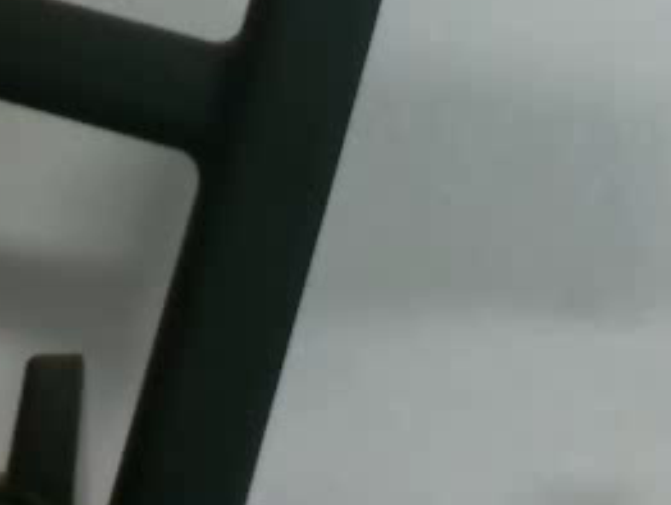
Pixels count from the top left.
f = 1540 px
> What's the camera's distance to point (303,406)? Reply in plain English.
About 256 millimetres from the camera.
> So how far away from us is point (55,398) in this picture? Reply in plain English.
About 163 millimetres.
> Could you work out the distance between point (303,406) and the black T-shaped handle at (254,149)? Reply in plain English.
Approximately 100 millimetres.
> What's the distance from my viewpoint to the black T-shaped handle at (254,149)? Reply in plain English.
Maybe 162 millimetres.
